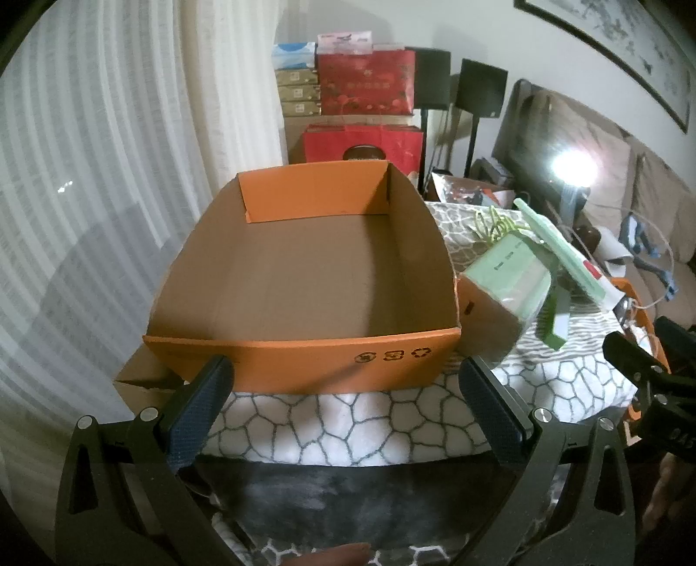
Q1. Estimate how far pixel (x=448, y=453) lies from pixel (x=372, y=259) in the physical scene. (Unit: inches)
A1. 9.5 in

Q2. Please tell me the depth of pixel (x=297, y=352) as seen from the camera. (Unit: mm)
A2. 170 mm

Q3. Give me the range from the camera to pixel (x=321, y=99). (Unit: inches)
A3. 26.5 in

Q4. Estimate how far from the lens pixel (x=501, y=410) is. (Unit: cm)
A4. 7.0 cm

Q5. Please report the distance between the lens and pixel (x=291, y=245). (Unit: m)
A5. 0.365 m

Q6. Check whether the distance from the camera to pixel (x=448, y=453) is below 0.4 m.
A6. yep

